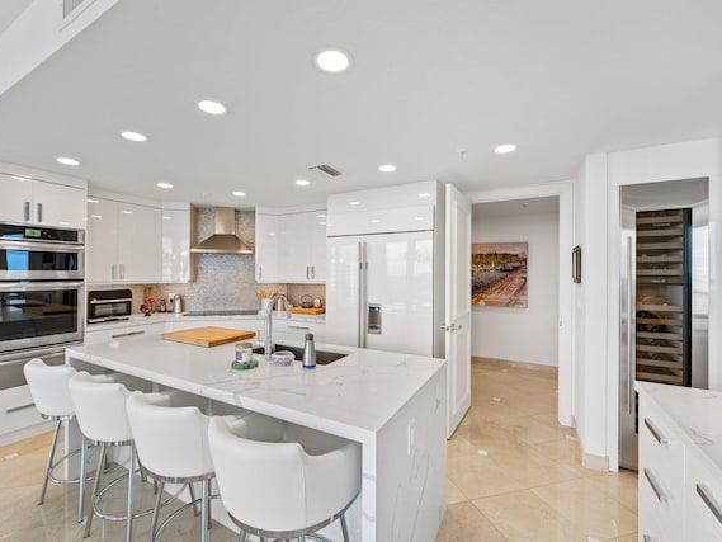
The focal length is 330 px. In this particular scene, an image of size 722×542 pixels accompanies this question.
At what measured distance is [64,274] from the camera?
2.94 metres

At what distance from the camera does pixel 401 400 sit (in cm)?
141

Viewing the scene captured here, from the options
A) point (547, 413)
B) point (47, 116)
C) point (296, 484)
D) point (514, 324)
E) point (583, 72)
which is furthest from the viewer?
point (514, 324)

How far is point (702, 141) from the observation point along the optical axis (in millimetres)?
2244

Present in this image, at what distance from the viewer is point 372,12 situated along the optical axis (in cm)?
108

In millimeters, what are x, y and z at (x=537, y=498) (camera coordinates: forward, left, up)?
(2215, -1136, -1473)

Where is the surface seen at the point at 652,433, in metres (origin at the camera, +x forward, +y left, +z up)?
(1.50, -1.26, -0.70)

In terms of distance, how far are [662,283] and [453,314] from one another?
4.64 ft

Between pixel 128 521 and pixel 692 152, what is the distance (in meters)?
3.93

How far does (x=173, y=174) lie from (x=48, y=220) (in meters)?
1.16

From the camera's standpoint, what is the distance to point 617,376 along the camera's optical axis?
2.48 metres

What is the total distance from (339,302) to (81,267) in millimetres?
2509

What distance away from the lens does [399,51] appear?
129cm

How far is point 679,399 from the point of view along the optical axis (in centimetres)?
152

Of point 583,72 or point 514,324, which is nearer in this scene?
point 583,72

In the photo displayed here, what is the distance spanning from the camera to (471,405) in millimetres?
3712

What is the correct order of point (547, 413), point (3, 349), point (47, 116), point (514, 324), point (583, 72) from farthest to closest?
point (514, 324), point (547, 413), point (3, 349), point (47, 116), point (583, 72)

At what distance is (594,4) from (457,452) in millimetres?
2865

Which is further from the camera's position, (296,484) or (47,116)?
(47,116)

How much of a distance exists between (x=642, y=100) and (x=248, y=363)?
2.45 metres

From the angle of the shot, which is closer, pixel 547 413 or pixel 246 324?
pixel 547 413

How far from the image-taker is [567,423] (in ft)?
10.7

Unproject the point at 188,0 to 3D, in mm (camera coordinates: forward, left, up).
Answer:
(1003, 534, 832)
